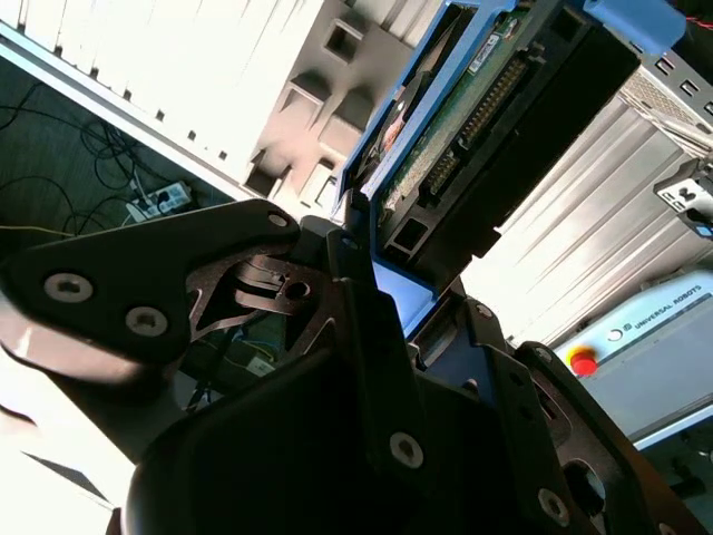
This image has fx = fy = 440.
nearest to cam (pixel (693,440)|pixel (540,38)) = pixel (540,38)
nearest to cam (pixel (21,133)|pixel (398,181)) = pixel (398,181)
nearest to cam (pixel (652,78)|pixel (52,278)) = pixel (52,278)
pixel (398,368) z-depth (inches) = 3.3
